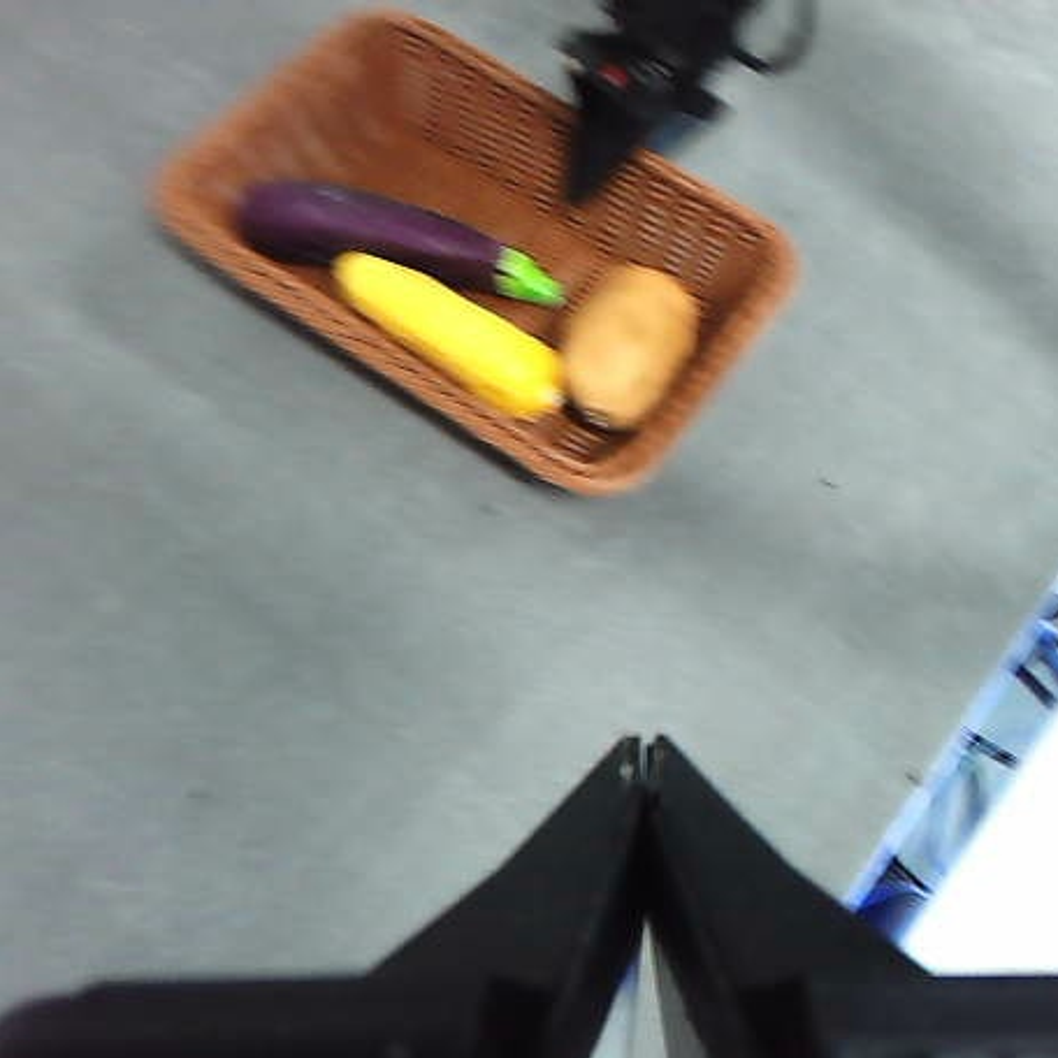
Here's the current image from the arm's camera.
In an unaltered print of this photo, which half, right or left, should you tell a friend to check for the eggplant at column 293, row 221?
left

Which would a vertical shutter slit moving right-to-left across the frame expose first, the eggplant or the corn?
the corn

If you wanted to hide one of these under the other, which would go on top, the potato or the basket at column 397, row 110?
the basket

